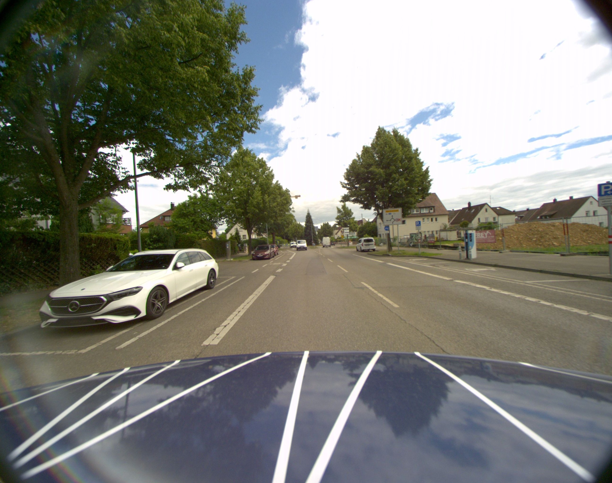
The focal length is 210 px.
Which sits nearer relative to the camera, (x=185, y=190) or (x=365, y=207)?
(x=185, y=190)

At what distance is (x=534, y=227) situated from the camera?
1015 inches

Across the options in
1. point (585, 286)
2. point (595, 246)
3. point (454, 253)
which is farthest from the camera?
point (595, 246)

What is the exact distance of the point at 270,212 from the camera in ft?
79.3

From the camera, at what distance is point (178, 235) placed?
19.6 meters

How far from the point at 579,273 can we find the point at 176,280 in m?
13.2

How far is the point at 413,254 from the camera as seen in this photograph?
59.2 ft

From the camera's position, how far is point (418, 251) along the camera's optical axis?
2054 centimetres

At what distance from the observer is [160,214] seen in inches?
1887

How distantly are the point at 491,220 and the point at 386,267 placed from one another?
2290 inches

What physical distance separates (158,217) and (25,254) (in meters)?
46.2

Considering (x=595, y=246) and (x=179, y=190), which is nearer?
(x=179, y=190)

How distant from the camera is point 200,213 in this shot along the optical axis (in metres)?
21.4

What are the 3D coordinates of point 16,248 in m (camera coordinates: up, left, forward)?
(-0.17, 9.96, 7.37)

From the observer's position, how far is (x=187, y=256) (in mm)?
6605

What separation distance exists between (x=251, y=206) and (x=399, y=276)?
17.4m

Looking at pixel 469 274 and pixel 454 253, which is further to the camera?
pixel 454 253

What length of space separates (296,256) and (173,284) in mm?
20080

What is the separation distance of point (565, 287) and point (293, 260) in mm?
16704

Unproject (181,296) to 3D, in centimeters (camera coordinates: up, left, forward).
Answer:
(-141, 335, 571)

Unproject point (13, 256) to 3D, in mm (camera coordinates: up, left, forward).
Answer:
(-441, 10071, 7370)

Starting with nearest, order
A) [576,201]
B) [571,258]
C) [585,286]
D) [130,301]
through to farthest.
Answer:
[130,301]
[585,286]
[571,258]
[576,201]

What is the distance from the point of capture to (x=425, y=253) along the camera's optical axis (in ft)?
61.1
